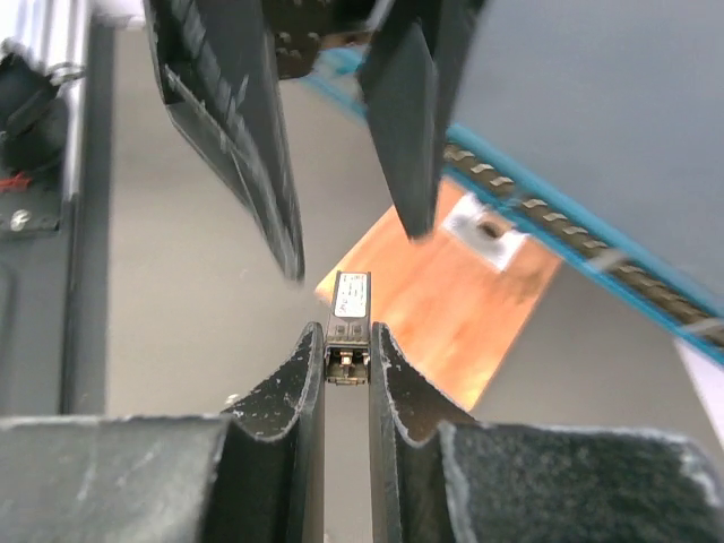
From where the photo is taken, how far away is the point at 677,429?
1.767ft

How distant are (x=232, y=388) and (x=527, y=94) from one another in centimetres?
38.1

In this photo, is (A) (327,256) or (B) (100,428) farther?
(A) (327,256)

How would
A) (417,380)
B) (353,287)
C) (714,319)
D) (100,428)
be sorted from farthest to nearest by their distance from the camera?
(714,319) > (353,287) > (417,380) > (100,428)

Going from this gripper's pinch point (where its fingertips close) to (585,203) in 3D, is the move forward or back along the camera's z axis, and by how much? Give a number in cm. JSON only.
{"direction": "forward", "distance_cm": 9.9}

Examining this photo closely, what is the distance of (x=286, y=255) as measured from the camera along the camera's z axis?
14.6cm

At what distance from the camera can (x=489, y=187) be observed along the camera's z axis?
0.912ft

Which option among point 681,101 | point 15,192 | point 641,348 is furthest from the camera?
point 641,348

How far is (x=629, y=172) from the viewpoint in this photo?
0.858 ft

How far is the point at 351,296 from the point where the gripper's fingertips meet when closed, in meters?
0.013

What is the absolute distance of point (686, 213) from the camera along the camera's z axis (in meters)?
0.255

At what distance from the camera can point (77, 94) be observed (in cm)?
56.1

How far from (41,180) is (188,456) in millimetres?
592

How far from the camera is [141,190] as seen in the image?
53.2 centimetres

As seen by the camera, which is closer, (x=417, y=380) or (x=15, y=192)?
(x=417, y=380)

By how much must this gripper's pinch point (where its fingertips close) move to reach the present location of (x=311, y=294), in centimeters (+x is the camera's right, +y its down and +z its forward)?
(-5.5, 0.3, 37.0)

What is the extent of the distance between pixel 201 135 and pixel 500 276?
47.9 cm

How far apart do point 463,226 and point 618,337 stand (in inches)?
9.74

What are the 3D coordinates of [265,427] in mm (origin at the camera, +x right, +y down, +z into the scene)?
(-16, 25, 72)

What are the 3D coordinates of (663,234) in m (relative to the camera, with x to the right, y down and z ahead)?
(0.170, -0.023, 0.247)

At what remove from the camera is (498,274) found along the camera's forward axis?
566 mm

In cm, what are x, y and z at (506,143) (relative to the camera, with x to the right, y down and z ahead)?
(8.4, -7.7, 25.7)

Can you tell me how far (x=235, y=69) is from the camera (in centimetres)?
11.3

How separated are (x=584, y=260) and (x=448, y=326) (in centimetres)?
26.1

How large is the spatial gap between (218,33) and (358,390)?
1.384 feet

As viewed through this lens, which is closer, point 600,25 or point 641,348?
point 600,25

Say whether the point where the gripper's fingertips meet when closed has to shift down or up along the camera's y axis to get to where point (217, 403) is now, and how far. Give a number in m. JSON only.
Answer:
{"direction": "down", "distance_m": 0.111}
